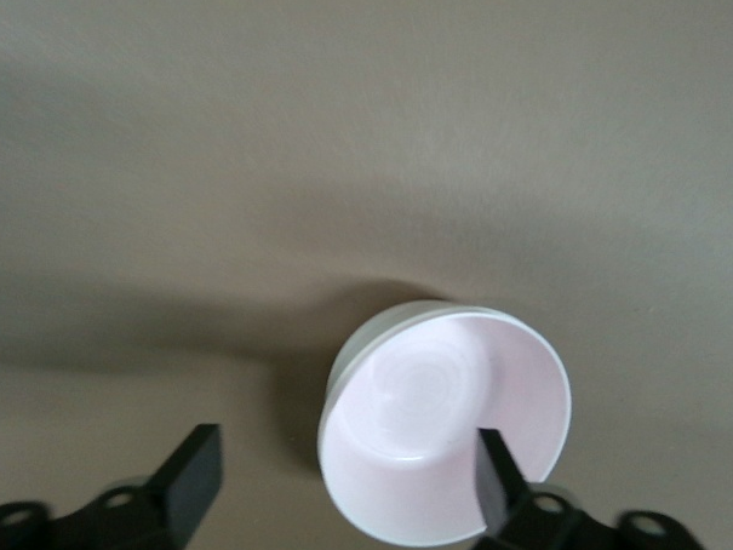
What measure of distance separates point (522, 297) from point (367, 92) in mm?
129

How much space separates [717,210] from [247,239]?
260 mm

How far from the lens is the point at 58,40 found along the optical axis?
17.4cm

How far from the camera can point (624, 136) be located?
0.774 feet

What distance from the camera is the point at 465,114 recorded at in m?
0.21

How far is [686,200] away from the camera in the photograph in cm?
25.5

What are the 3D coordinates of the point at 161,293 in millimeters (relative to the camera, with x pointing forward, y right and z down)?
(204, -88, 8)

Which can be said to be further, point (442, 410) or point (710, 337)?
point (710, 337)

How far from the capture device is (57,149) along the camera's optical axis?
0.599ft

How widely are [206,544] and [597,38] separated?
31.6cm

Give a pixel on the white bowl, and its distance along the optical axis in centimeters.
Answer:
[350,355], 20.2 centimeters

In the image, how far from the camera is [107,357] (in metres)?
0.20

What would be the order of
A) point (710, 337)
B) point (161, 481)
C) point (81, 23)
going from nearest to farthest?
point (161, 481) → point (81, 23) → point (710, 337)

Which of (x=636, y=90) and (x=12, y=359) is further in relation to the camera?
(x=636, y=90)

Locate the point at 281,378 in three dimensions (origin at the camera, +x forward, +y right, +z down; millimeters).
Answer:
(226, -41, 50)

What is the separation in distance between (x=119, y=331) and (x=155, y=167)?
0.237 feet

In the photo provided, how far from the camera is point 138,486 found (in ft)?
0.38

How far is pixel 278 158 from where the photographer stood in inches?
7.92
